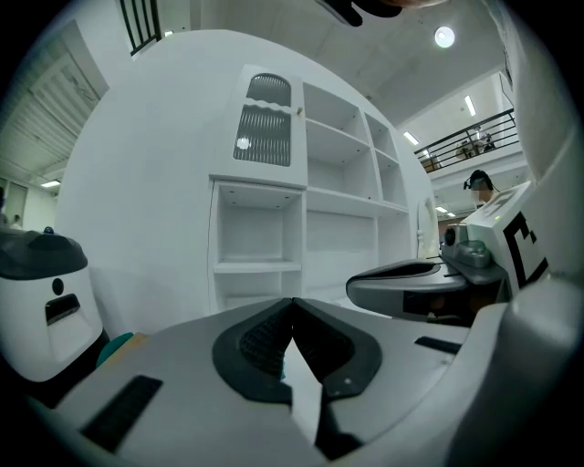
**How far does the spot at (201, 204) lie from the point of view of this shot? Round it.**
Approximately 54 centimetres.

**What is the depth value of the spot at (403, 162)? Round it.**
Approximately 114 centimetres.

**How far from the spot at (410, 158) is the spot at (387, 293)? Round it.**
Approximately 200 centimetres.

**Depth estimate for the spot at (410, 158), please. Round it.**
Approximately 123 centimetres.

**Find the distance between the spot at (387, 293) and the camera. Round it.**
Approximately 9 centimetres.

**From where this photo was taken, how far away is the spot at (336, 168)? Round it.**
Approximately 84 centimetres.

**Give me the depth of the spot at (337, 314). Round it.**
Approximately 7 centimetres.

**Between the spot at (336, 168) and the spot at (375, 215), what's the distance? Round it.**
Approximately 41 centimetres.

